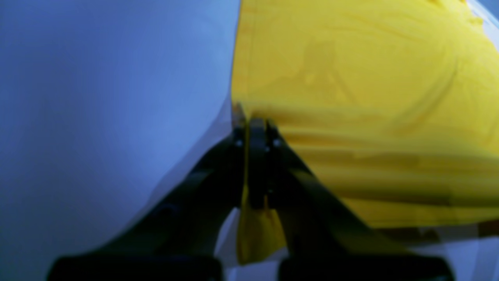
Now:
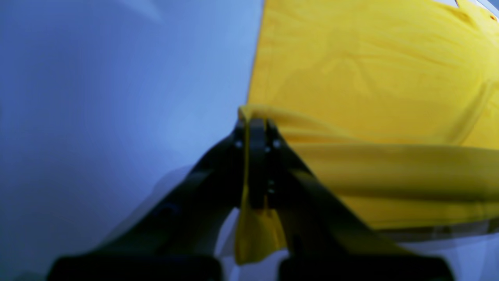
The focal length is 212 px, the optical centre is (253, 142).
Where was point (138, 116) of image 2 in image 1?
[125, 68]
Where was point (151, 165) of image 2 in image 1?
[139, 113]
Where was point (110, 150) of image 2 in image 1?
[96, 98]
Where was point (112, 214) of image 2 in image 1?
[99, 157]
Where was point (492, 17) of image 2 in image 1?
[454, 0]
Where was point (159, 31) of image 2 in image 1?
out of view
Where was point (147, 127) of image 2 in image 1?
[134, 78]
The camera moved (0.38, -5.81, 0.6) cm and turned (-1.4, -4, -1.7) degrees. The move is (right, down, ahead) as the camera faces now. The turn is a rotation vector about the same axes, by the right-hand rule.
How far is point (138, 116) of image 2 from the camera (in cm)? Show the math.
Match in image 1: (125, 68)
Lens distortion: small
Without the rotation = (125, 68) rotated by (1.4, 4, 1.7) degrees = (146, 62)
Parallax in y = 62 - 116 = -54 px
Pixels from centre = 62 - 142 = -80 px
Depth = (focal length * move down - pixels from centre * move ahead) / parallax = (212 * (-5.81) - (-80) * 0.6) / (-54) = (-1231.72 - (-48)) / (-54) = -1183.72 / (-54) = 21.9 cm
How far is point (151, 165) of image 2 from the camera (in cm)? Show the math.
Match in image 1: (139, 113)
Lens distortion: small
Without the rotation = (139, 113) rotated by (1.4, 4, 1.7) degrees = (158, 106)
Parallax in y = 106 - 165 = -59 px
Pixels from centre = 106 - 142 = -36 px
Depth = (focal length * move down - pixels from centre * move ahead) / parallax = (212 * (-5.81) - (-36) * 0.6) / (-59) = (-1231.72 - (-21.6)) / (-59) = -1210.12 / (-59) = 20.5 cm
